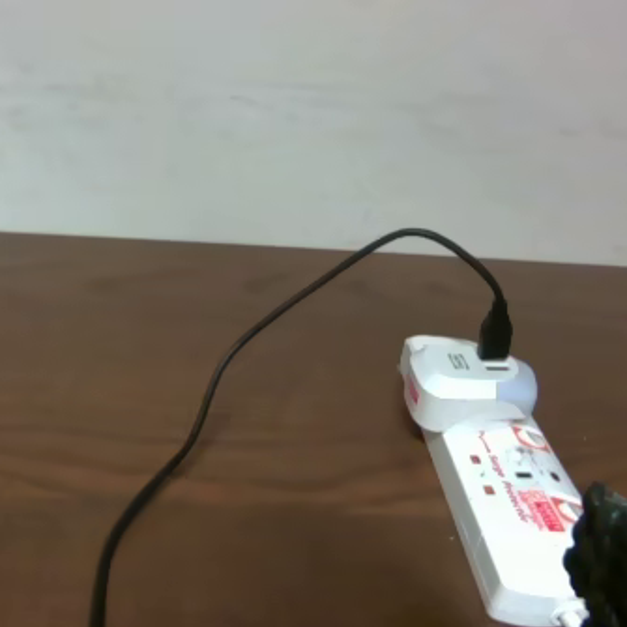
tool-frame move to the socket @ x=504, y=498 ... right: 120 mm, down: 124 mm, forward: 164 mm
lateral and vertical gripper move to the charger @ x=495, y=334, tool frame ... right: 136 mm, down: 73 mm
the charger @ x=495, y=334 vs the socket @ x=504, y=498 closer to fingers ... socket
